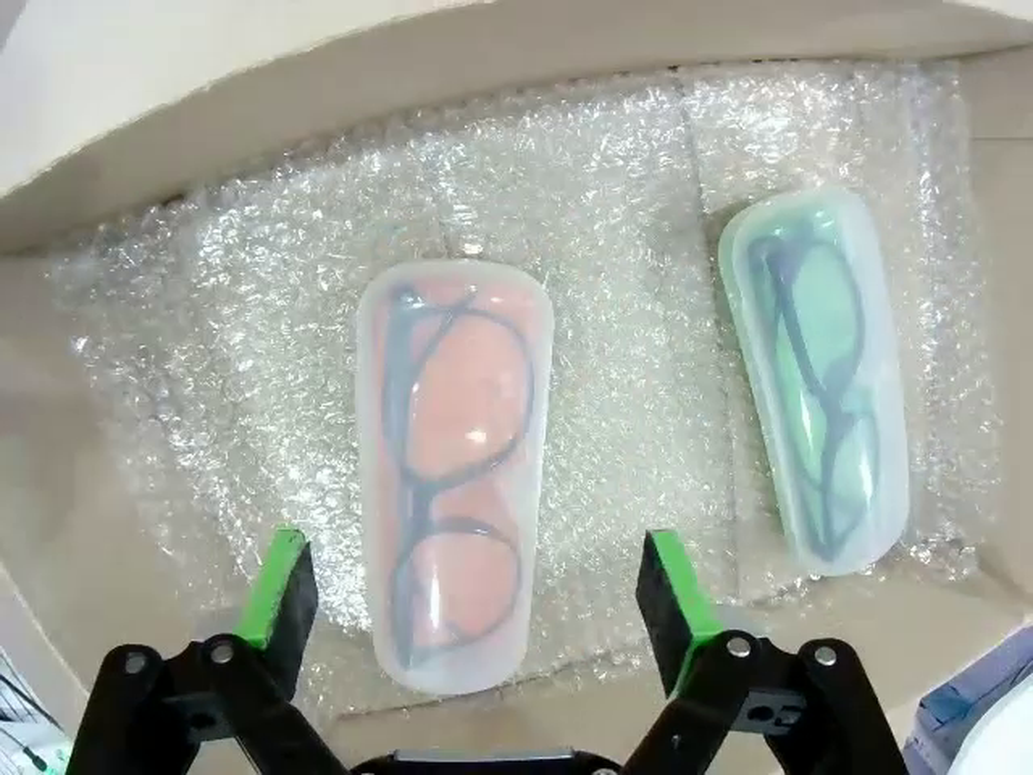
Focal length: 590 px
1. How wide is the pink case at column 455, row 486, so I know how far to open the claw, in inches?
approx. 2.6 inches
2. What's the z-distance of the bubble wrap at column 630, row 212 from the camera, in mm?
approx. 194 millimetres
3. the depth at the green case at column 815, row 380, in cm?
approx. 19.8 centimetres
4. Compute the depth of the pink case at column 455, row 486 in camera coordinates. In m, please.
approx. 0.207 metres
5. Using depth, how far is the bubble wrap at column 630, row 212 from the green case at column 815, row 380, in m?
approx. 0.092 metres
